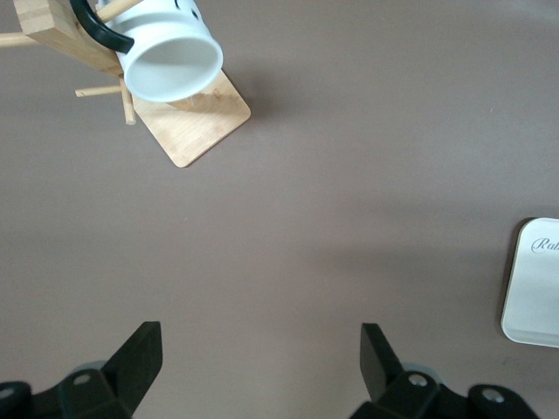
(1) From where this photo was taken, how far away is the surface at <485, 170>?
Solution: ~22.1 inches
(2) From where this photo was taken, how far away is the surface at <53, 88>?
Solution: ~23.4 inches
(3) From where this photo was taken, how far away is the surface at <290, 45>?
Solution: ~21.9 inches
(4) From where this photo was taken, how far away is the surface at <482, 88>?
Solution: ~21.5 inches
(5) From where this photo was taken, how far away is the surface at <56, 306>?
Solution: ~25.3 inches
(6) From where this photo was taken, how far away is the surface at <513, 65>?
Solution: ~21.2 inches
